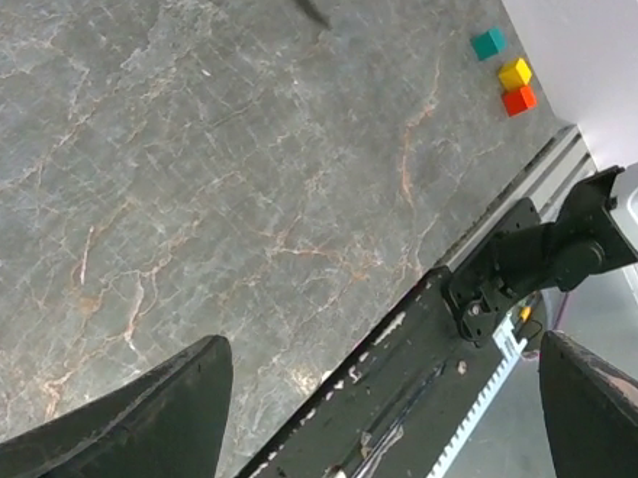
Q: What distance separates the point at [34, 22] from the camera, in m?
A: The range from the camera to the point at [34, 22] is 0.376 m.
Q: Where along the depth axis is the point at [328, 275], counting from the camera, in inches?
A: The point at [328, 275] appears at a camera distance of 18.6 in.
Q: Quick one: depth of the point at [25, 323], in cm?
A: The estimated depth of the point at [25, 323] from the camera is 33.5 cm.
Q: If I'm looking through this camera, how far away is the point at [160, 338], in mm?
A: Along the camera's viewing axis, the point at [160, 338] is 379 mm out.
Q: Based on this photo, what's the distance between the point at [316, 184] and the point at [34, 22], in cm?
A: The real-world distance between the point at [316, 184] and the point at [34, 22] is approximately 21.0 cm.
